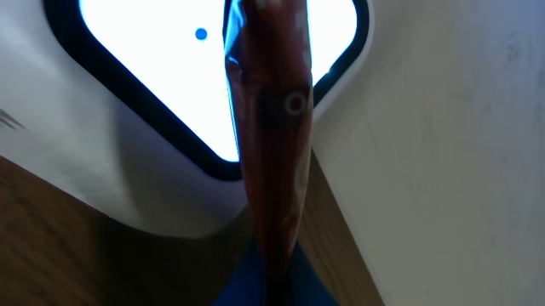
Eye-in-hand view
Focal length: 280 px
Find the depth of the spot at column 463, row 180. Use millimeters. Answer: 175 millimeters
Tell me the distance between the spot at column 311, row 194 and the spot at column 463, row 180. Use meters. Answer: 0.107 meters
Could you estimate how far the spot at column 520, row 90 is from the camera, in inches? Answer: 5.1 inches
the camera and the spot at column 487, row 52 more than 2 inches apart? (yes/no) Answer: Yes
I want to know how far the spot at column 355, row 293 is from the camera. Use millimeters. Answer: 289 millimeters
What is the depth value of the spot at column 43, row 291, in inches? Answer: 4.2 inches
